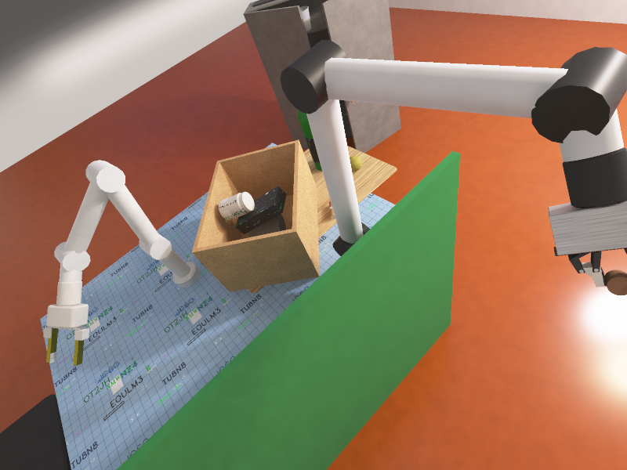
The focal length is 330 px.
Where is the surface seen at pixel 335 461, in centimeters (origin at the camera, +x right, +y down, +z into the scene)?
(8.1, 85.7, 125.7)

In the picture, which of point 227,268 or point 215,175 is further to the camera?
point 215,175

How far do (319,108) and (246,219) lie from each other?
57.6cm

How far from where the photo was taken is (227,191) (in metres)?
1.169

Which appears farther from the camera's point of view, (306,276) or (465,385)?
(465,385)

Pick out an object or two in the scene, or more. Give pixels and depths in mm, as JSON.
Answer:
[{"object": "cylinder", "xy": [617, 282], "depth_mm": 418}, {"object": "jar", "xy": [236, 206], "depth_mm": 1016}, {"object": "box", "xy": [262, 211], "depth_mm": 1002}]

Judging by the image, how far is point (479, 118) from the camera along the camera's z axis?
7.311ft

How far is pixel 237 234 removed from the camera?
1176mm

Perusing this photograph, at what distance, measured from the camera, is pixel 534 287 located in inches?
56.97

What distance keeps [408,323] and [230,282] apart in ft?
1.924

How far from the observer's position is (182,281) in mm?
1109

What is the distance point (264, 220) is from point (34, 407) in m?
1.137

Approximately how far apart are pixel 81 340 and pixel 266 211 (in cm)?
62.5

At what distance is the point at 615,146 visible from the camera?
0.376 meters

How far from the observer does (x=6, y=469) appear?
1113 mm

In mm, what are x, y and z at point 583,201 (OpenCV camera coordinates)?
(328, -40, 404)

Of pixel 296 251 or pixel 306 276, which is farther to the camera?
pixel 306 276

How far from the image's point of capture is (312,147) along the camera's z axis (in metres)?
1.233
